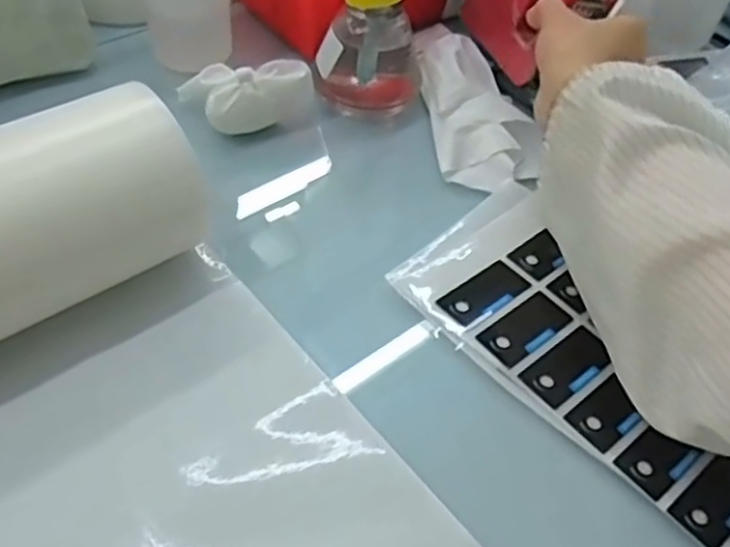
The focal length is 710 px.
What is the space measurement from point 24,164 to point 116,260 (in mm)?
73

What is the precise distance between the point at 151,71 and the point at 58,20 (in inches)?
2.97

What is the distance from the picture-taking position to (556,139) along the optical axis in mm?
422

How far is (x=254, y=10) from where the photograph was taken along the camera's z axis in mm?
607

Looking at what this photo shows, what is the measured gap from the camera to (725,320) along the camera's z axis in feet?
1.04

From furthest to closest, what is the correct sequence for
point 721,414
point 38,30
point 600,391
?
point 38,30 → point 600,391 → point 721,414

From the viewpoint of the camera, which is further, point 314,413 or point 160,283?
point 160,283

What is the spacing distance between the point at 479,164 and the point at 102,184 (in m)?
0.25

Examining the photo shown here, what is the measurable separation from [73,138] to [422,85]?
275 millimetres

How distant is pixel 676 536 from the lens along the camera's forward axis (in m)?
0.35

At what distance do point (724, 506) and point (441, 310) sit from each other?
17.6 centimetres

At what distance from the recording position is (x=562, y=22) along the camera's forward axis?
1.482 feet

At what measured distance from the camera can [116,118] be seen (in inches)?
15.48

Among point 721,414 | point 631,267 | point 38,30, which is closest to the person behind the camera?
point 721,414

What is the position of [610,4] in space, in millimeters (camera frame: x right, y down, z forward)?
(170, -186, 497)

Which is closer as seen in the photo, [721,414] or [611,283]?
[721,414]

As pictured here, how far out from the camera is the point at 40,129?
38.2 cm

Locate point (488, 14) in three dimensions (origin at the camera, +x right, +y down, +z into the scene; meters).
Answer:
(0.100, -0.208, 0.576)

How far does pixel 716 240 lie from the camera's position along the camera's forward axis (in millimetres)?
323

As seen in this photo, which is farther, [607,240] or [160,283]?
[160,283]

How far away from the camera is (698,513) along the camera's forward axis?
0.35m

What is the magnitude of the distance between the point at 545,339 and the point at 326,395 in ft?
0.44

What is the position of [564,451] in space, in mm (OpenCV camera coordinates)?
(105, 95, 376)
